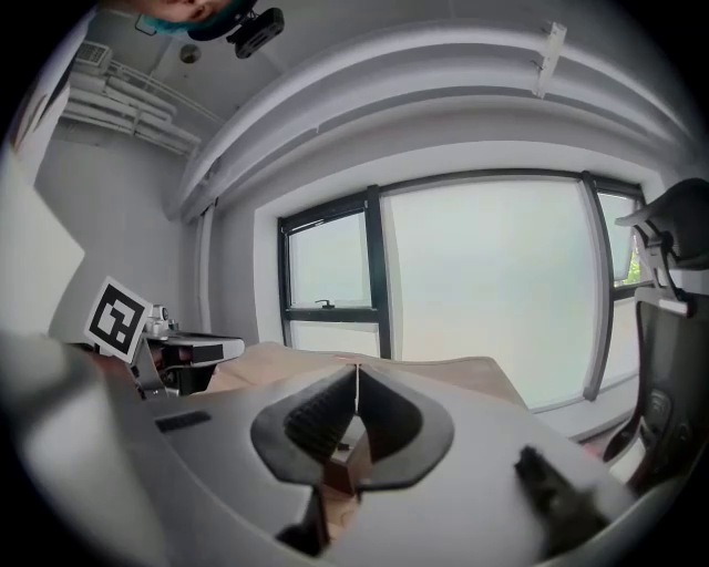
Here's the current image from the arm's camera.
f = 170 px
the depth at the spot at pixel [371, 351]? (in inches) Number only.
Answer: 45.8
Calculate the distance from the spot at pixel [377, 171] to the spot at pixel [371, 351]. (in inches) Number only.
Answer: 47.8
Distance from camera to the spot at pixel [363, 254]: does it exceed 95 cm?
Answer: Yep.
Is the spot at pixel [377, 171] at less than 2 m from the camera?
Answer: Yep.
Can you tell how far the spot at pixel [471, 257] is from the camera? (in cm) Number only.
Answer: 92.4
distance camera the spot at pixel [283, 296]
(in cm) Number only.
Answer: 140.9
